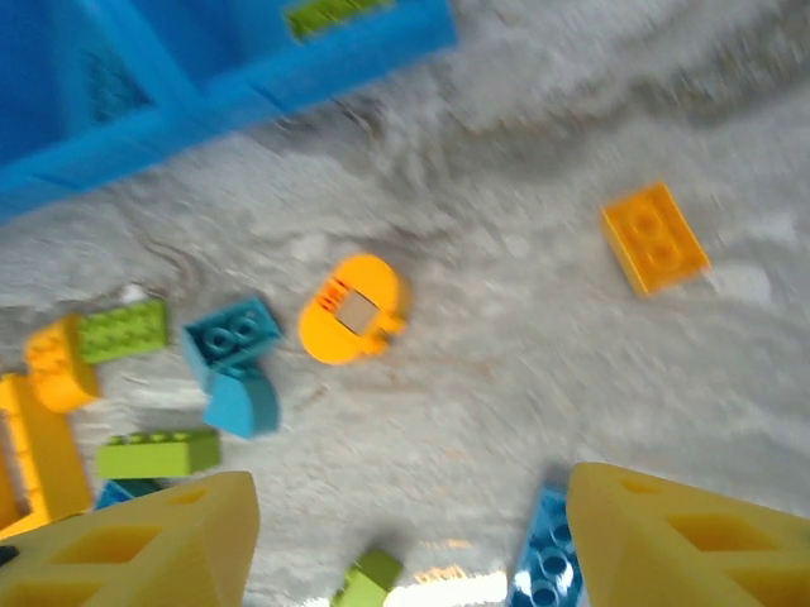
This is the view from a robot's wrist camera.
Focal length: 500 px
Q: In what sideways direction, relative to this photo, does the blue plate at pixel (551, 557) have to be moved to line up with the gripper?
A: left
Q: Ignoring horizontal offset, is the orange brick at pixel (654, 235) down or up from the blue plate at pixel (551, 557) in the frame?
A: up
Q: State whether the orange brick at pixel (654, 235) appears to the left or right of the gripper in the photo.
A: right
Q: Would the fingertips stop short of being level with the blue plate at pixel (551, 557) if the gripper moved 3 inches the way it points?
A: yep
